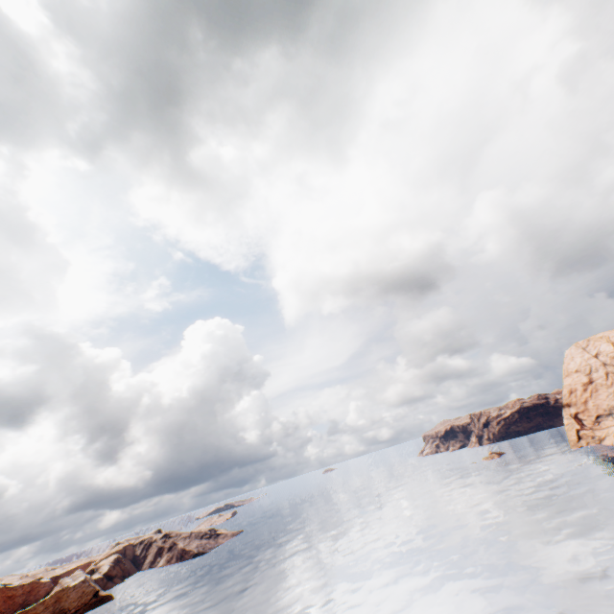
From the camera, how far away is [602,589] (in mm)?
29578

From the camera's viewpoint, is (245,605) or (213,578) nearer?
(245,605)

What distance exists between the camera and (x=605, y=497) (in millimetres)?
49594

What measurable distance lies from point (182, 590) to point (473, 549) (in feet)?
222

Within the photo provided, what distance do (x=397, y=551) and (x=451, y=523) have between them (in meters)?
13.3

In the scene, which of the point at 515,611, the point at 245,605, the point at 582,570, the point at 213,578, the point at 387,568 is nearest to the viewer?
the point at 515,611

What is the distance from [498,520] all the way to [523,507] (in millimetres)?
6211

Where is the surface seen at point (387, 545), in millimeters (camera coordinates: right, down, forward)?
(15469, 46036, 59281)

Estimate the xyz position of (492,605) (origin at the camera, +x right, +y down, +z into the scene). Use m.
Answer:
(19.52, 31.42, 32.28)

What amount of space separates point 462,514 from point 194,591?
61.3 metres

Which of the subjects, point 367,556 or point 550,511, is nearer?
point 550,511

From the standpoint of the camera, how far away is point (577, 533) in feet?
135

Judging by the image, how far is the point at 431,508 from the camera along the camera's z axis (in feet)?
243

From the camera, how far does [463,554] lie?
45750 millimetres

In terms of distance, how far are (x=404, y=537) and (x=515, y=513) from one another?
68.2ft

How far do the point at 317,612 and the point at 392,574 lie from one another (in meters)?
12.5

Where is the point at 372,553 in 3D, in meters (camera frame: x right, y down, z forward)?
(12.36, 46.29, 57.75)

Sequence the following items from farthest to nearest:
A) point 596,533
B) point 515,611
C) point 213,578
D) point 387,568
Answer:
point 213,578 → point 387,568 → point 596,533 → point 515,611

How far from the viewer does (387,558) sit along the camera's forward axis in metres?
53.0

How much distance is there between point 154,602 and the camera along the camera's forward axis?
69.8m

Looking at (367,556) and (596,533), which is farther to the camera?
(367,556)

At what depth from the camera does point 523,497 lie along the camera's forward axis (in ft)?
202

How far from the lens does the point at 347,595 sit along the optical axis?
146ft
